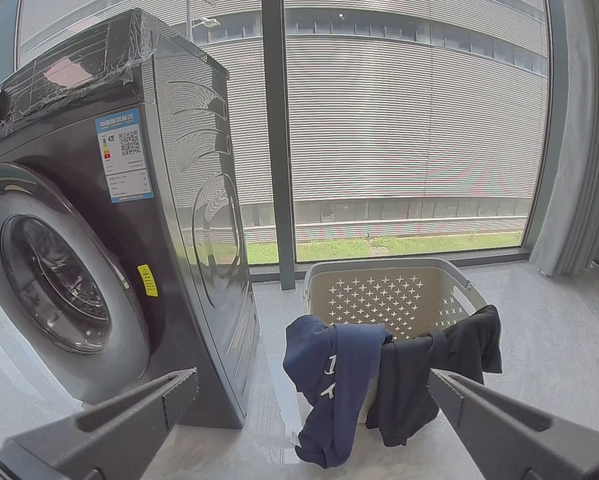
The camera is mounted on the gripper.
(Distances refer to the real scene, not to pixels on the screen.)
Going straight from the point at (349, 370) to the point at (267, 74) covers 35.4 inches.
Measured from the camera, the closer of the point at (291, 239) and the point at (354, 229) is the point at (291, 239).
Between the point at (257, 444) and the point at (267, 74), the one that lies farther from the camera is the point at (267, 74).
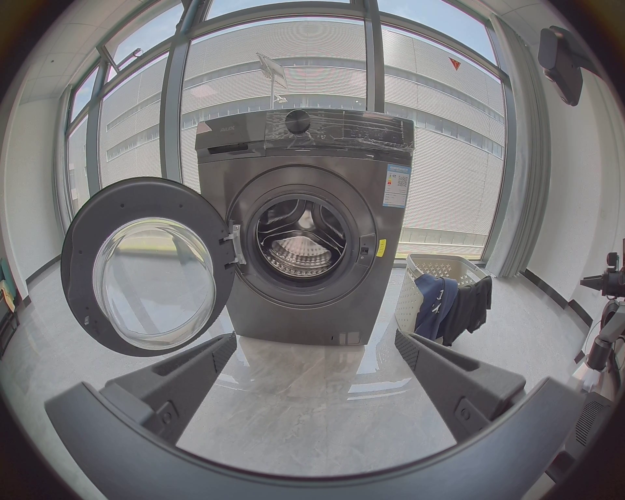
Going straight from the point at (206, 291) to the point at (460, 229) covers 74.1 inches.
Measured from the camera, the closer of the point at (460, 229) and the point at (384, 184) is the point at (384, 184).
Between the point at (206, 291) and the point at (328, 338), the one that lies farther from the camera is the point at (328, 338).
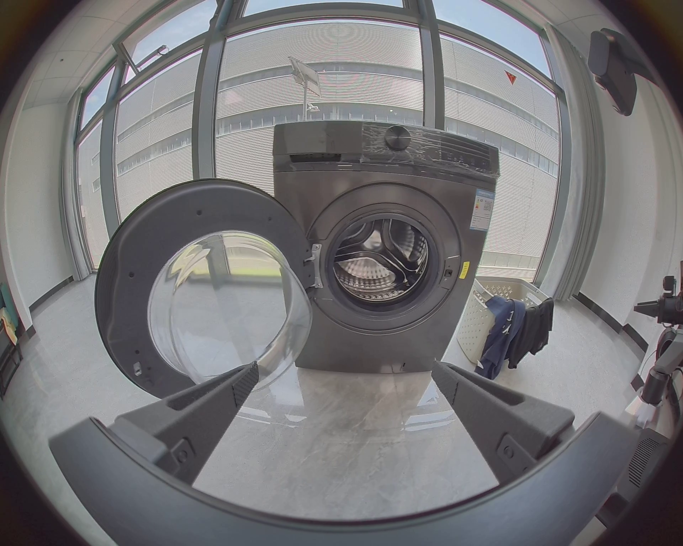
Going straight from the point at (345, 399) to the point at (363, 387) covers 3.4 inches.
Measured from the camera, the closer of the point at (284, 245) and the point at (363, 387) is the point at (284, 245).
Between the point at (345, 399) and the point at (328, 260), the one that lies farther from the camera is the point at (345, 399).
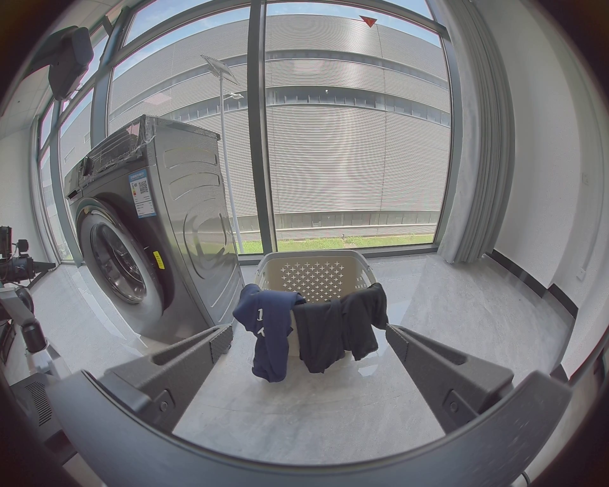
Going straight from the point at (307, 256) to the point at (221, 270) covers 13.7 inches.
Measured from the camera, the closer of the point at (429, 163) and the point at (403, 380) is the point at (403, 380).
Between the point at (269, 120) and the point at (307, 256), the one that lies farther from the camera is the point at (269, 120).
